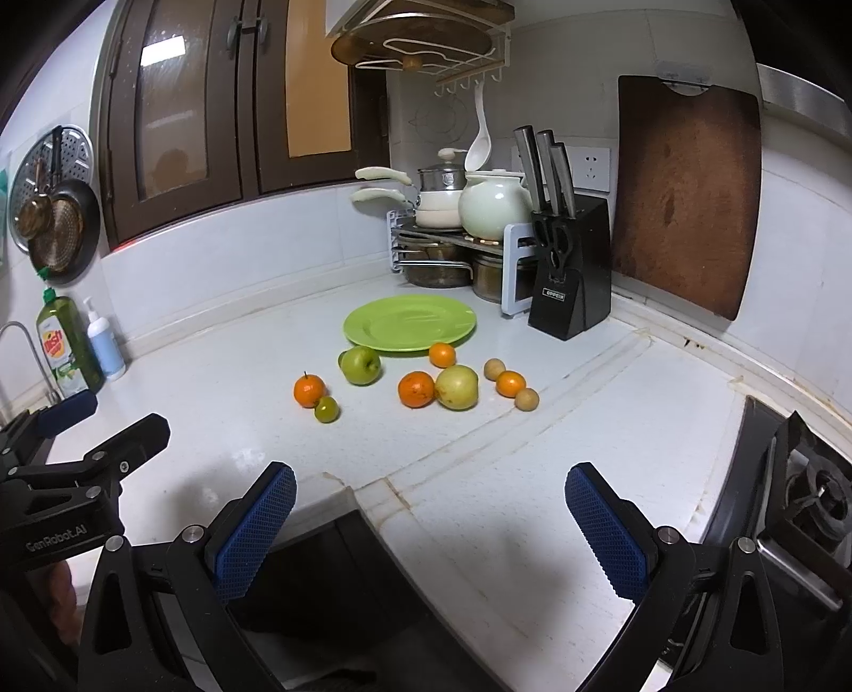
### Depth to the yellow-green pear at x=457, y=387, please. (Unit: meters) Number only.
0.351

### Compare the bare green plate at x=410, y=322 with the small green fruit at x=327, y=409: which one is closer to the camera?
small green fruit

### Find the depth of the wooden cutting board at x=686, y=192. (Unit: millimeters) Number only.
352

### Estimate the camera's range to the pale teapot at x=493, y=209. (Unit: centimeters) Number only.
50.9

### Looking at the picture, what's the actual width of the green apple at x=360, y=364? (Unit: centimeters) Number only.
5.1

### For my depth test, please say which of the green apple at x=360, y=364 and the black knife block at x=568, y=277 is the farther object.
black knife block

